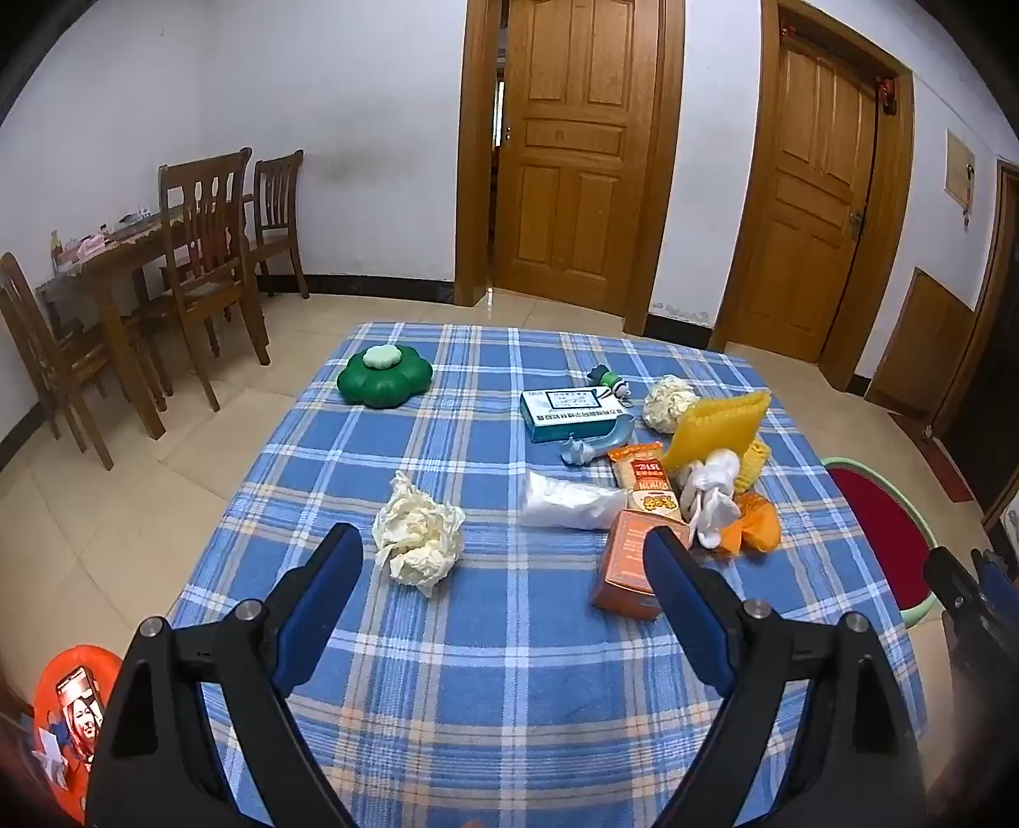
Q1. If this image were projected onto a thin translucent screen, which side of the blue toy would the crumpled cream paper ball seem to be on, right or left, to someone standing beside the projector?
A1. left

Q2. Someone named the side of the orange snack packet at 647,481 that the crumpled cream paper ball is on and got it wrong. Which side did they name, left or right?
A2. right

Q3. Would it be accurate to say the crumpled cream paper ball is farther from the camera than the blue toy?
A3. no

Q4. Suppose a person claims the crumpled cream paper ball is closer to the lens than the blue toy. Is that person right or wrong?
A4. right

